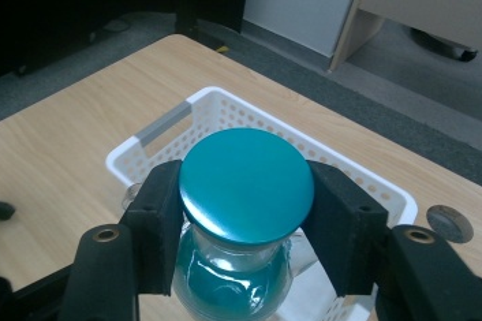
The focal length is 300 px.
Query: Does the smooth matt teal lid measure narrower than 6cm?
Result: Yes
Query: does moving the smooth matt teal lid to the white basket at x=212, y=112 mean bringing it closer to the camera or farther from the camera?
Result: Farther
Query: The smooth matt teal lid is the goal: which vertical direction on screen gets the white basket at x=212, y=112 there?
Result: Down
